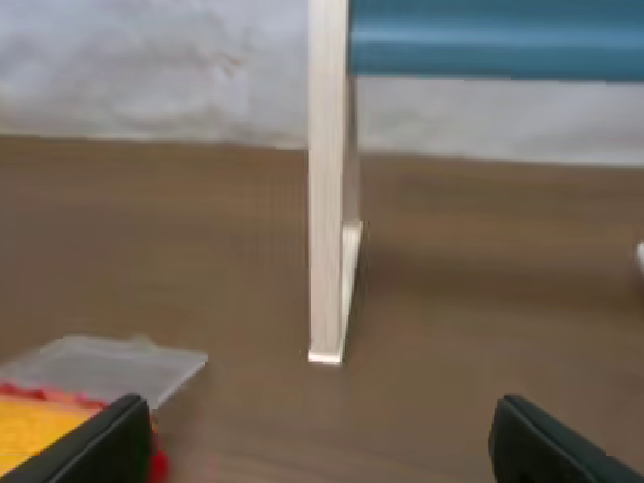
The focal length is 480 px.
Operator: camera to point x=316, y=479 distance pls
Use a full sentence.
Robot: From the viewpoint of this photo, point x=316, y=479 is 0.306 meters away.
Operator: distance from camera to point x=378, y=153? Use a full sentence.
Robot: Seen from the camera, point x=378, y=153 lies at a depth of 0.608 meters.
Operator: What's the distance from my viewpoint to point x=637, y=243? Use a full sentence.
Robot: The depth of point x=637, y=243 is 0.466 meters.
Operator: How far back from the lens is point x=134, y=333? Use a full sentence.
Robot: The camera is separated from point x=134, y=333 by 0.401 meters.
